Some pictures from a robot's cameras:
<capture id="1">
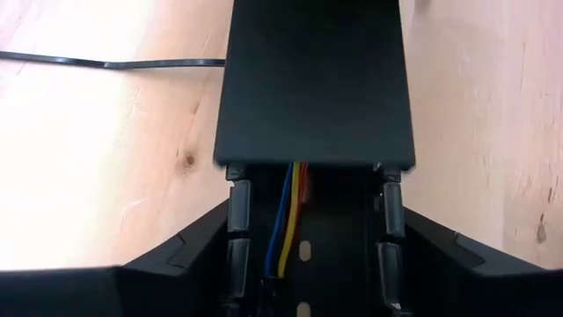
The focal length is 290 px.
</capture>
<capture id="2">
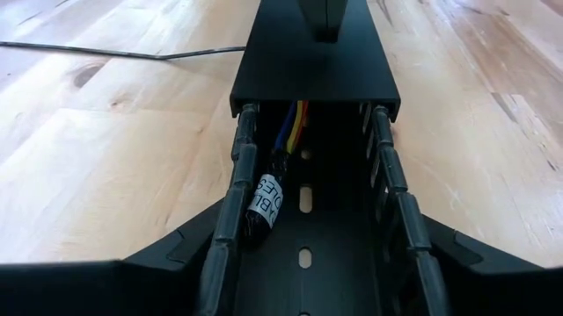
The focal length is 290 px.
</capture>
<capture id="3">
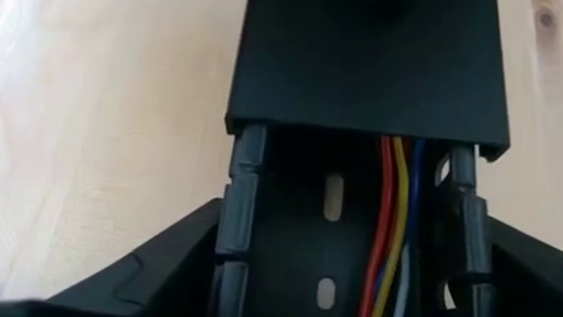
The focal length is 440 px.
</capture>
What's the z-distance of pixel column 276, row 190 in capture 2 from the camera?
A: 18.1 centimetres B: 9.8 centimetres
B: 9.8 centimetres
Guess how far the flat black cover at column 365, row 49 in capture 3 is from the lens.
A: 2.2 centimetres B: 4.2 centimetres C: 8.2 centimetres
C: 8.2 centimetres
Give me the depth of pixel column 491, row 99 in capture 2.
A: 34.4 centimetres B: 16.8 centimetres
B: 16.8 centimetres
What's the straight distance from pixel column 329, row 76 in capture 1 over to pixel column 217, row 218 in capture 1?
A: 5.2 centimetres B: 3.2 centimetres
A: 5.2 centimetres
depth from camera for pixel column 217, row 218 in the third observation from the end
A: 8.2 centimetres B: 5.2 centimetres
A: 8.2 centimetres
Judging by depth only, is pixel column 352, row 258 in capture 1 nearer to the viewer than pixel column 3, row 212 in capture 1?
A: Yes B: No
A: Yes
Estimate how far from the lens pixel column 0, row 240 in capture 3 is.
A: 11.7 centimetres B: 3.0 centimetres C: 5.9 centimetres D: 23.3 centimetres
A: 11.7 centimetres
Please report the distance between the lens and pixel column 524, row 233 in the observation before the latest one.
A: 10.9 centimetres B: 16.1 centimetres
A: 10.9 centimetres
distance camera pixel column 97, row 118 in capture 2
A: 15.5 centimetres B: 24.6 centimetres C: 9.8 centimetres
A: 15.5 centimetres
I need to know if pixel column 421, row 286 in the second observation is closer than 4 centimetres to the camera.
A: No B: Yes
A: No
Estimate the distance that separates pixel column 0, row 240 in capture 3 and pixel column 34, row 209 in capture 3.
1.1 centimetres
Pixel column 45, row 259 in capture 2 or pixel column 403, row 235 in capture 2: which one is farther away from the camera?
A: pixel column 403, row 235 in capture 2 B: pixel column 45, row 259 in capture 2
B: pixel column 45, row 259 in capture 2
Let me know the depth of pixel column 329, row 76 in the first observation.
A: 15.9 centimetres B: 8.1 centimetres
B: 8.1 centimetres
